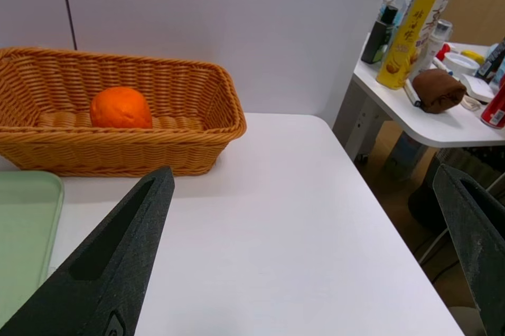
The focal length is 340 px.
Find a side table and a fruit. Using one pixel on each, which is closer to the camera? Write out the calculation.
Side table: at (439, 125), depth ~ 70.9 cm
Fruit: at (121, 107), depth ~ 39.7 cm
Depths: 39.7 < 70.9
Answer: fruit
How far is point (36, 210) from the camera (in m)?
0.362
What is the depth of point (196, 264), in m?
0.356
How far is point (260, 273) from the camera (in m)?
0.362
